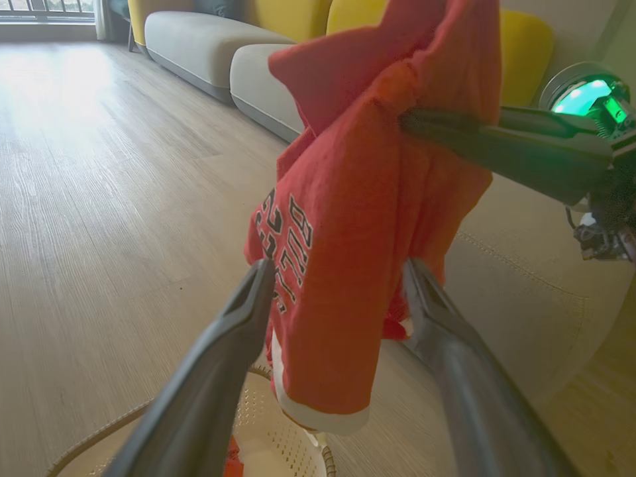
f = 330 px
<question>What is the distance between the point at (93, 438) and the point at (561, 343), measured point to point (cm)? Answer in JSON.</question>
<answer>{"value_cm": 60.6}</answer>
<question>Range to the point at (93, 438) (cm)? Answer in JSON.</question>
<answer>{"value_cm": 39.0}</answer>
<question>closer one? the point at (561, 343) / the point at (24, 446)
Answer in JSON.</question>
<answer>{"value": "point at (561, 343)"}</answer>
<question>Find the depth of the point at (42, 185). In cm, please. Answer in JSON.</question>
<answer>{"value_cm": 107.3}</answer>
